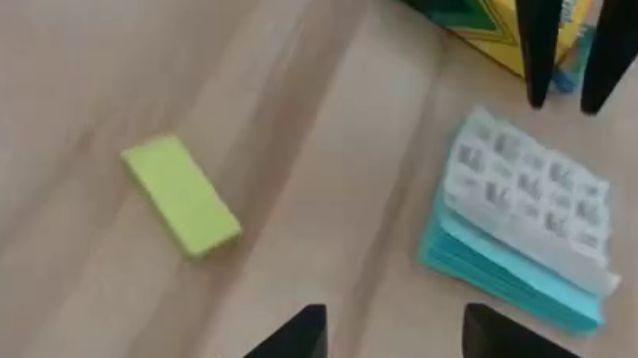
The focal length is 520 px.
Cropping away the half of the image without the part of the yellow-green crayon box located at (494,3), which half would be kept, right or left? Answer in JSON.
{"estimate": "right"}
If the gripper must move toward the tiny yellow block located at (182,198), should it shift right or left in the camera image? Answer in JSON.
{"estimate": "left"}
